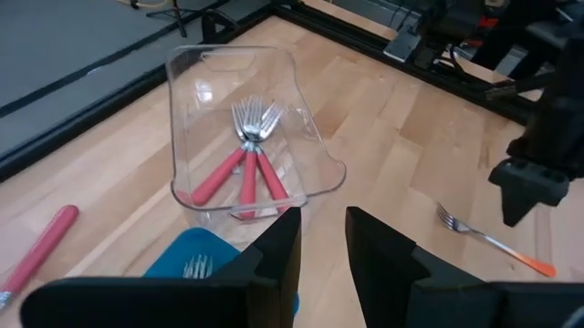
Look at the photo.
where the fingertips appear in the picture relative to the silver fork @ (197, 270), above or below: above
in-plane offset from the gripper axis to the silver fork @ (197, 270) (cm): 11 left, 15 down
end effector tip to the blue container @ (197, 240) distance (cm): 21
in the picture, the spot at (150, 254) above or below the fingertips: below
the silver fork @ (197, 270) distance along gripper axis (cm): 15
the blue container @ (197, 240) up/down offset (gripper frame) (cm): 11 down
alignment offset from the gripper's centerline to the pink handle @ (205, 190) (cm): 12 left, 10 down
